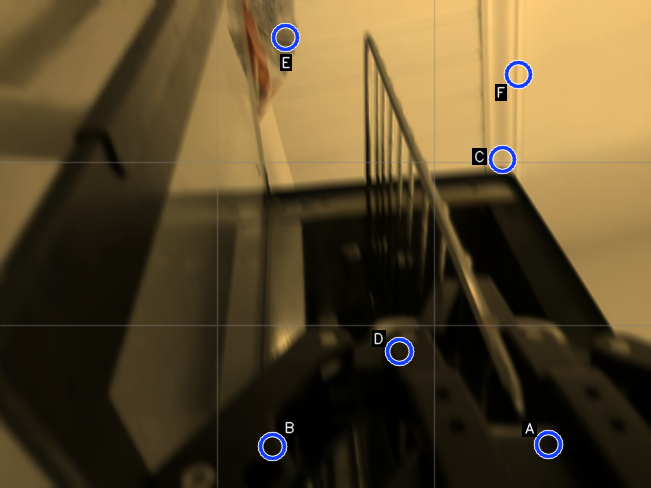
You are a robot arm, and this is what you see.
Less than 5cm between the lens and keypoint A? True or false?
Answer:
false
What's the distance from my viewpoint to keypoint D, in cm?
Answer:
11.7
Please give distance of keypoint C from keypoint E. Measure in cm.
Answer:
85.7
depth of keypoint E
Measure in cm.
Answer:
43.6
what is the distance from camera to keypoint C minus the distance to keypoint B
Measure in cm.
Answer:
108.2
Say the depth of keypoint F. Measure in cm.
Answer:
105.9
